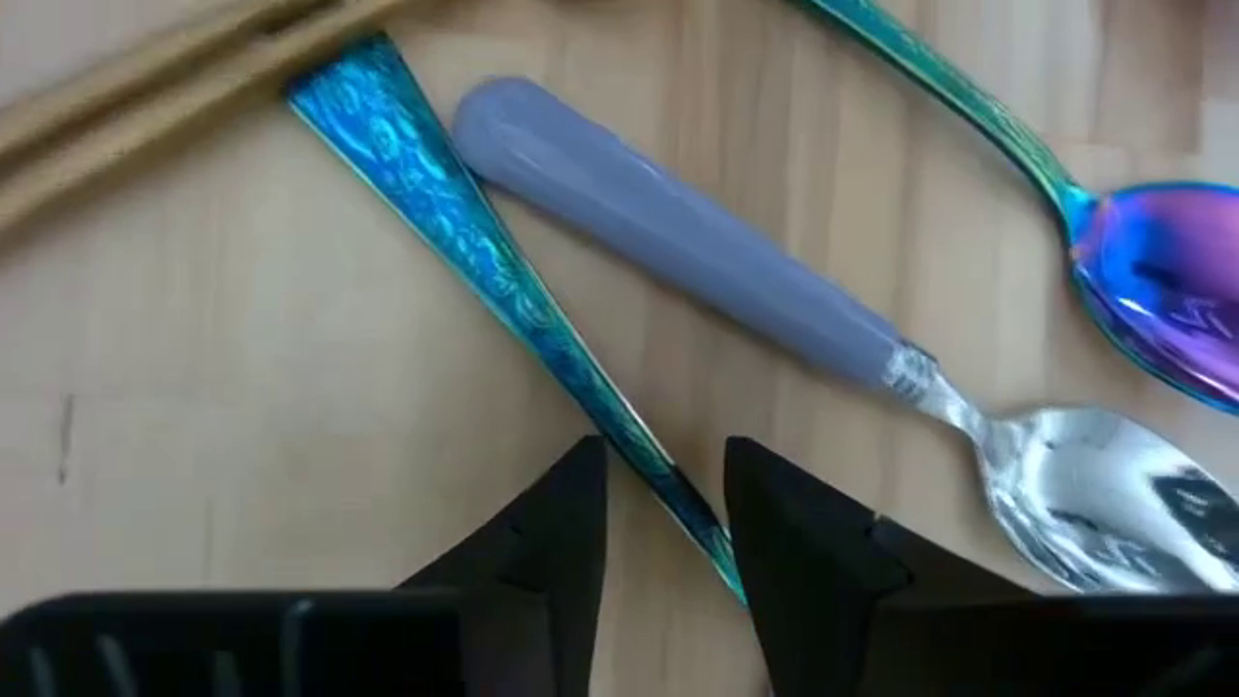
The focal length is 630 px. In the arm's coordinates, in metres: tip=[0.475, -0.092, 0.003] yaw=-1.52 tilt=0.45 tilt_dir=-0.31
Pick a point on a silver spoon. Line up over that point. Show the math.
Silver spoon: at (1112, 510)
Going straight down, the gripper lands at: (674, 457)
Offset right in the image ≈ 0.080 m
Offset up in the image ≈ -0.009 m
Image right, in the arm's axes = (cos(yaw), sin(yaw)) = (cos(-1.52), sin(-1.52)) = (0.051, -0.999)
Image up, in the arm's axes = (-sin(yaw), cos(yaw)) = (0.999, 0.051)
Move = offset right × image right + offset up × image up = 0.080 × (0.051, -0.999) + (-0.009) × (0.999, 0.051) = (-0.005, -0.080) m
Target = tip + move = (0.475, -0.092) + (-0.005, -0.080) = (0.470, -0.172) m
Length of the move = √((-0.005)² + (-0.080)²) = 0.080 m
Lined up to begin with (within 0.02 m)? 0.080 ≥ 0.02, so no
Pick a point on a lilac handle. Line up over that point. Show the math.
Lilac handle: at (535, 148)
Going straight down, the gripper lands at: (674, 457)
Offset right in the image ≈ -0.025 m
Offset up in the image ≈ 0.053 m
Image right, in the arm's axes = (cos(yaw), sin(yaw)) = (cos(-1.52), sin(-1.52)) = (0.051, -0.999)
Image up, in the arm's axes = (-sin(yaw), cos(yaw)) = (0.999, 0.051)
Move = offset right × image right + offset up × image up = -0.025 × (0.051, -0.999) + 0.053 × (0.999, 0.051) = (0.052, 0.028) m
Target = tip + move = (0.475, -0.092) + (0.052, 0.028) = (0.527, -0.064) m
Length of the move = √(0.052² + 0.028²) = 0.059 m
Lined up to begin with (within 0.02 m)? 0.059 ≥ 0.02, so no
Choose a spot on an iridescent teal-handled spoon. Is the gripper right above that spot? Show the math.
Iridescent teal-handled spoon: at (1150, 231)
Going straight down, the gripper lands at: (674, 457)
Offset right in the image ≈ 0.090 m
Offset up in the image ≈ 0.042 m
Image right, in the arm's axes = (cos(yaw), sin(yaw)) = (cos(-1.52), sin(-1.52)) = (0.051, -0.999)
Image up, in the arm's axes = (-sin(yaw), cos(yaw)) = (0.999, 0.051)
Move = offset right × image right + offset up × image up = 0.090 × (0.051, -0.999) + 0.042 × (0.999, 0.051) = (0.047, -0.088) m
Target = tip + move = (0.475, -0.092) + (0.047, -0.088) = (0.522, -0.180) m
Length of the move = √(0.047² + (-0.088)²) = 0.100 m
Lined up (within 0.02 m)? 0.100 ≥ 0.02, so no
